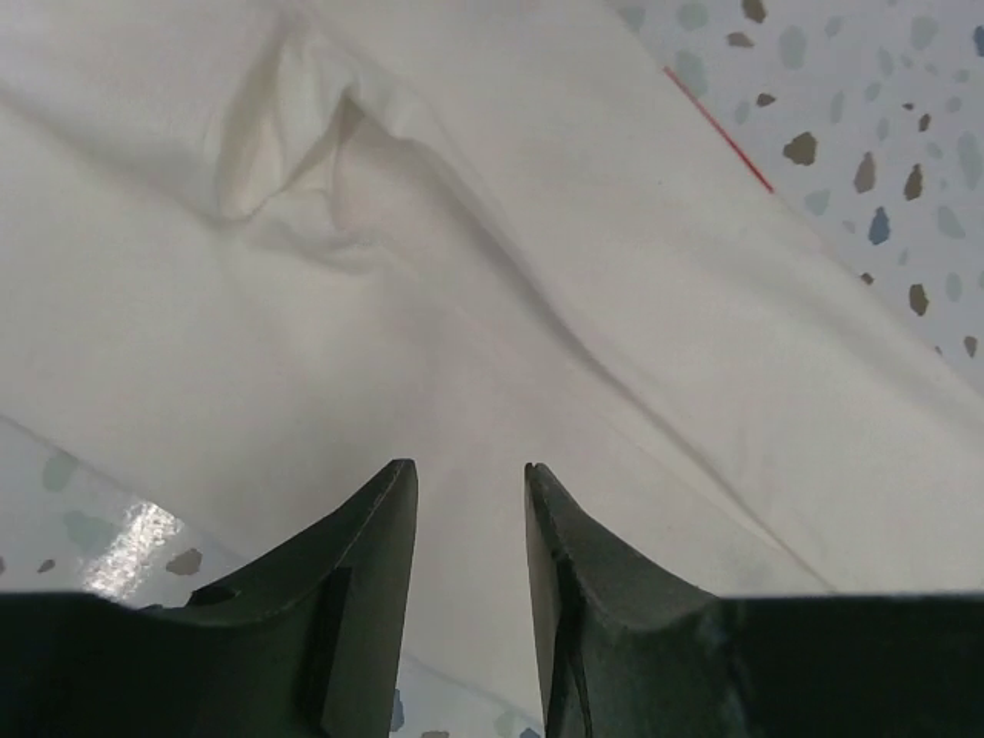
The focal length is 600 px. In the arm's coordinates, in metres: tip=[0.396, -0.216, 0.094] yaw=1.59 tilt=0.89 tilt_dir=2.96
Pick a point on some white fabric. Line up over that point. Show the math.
White fabric: at (323, 239)
Spot straight below the gripper: (426, 443)
Offset right in the image ≈ -0.038 m
Offset up in the image ≈ 0.074 m
Image right, in the arm's axes = (cos(yaw), sin(yaw)) = (cos(1.59), sin(1.59)) = (-0.019, 1.000)
Image up, in the arm's axes = (-sin(yaw), cos(yaw)) = (-1.000, -0.019)
Move = offset right · image right + offset up · image up = -0.038 · (-0.019, 1.000) + 0.074 · (-1.000, -0.019) = (-0.073, -0.039) m
New position = tip + move = (0.396, -0.216) + (-0.073, -0.039) = (0.323, -0.255) m
Distance to move = √((-0.073)² + (-0.039)²) = 0.083 m
Lined up before the move (within 0.02 m)? 0.083 ≥ 0.02, so no
